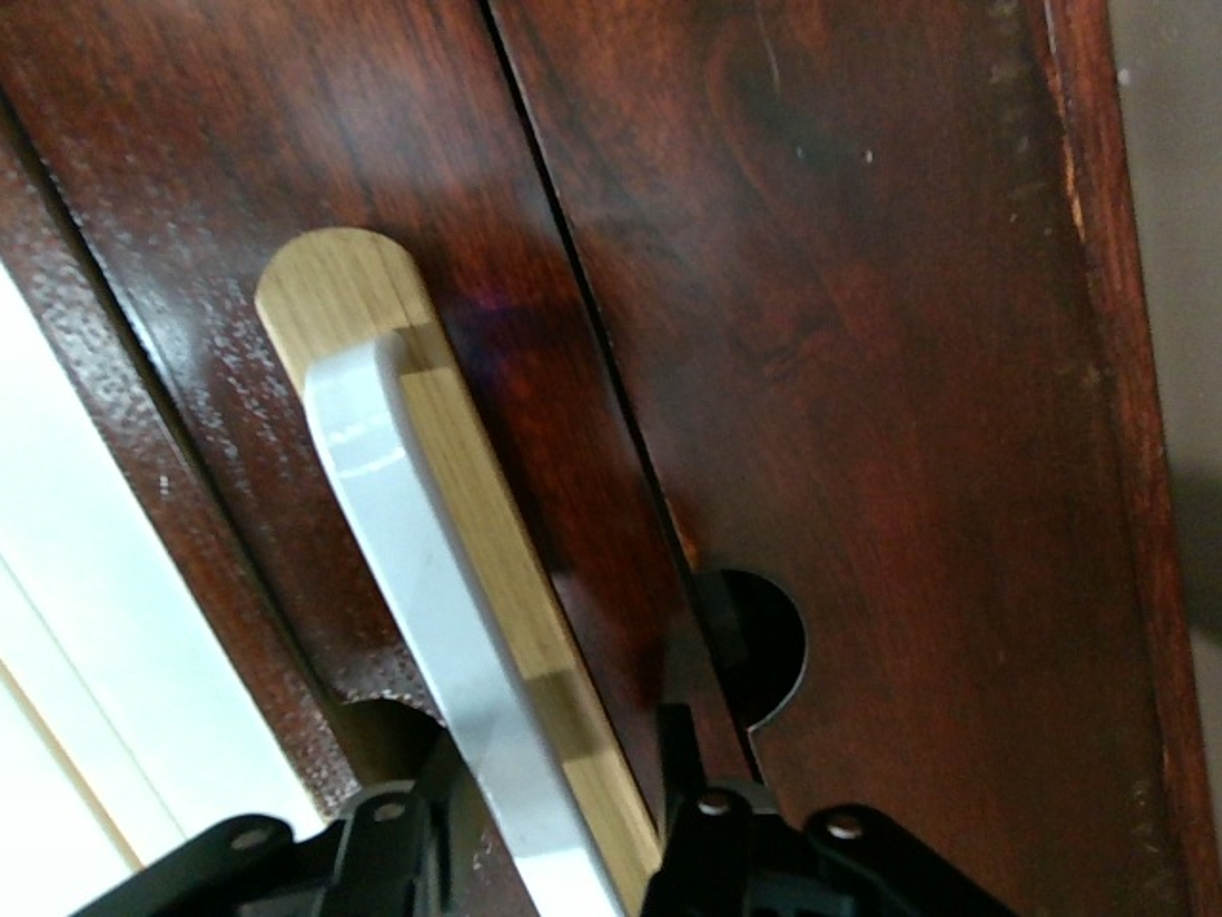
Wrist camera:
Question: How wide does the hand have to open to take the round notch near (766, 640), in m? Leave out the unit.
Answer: 0.022

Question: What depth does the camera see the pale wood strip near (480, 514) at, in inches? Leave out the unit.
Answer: 5.7

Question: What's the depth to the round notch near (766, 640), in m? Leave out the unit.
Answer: 0.167

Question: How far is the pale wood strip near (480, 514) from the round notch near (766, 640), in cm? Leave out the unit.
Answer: 7.1

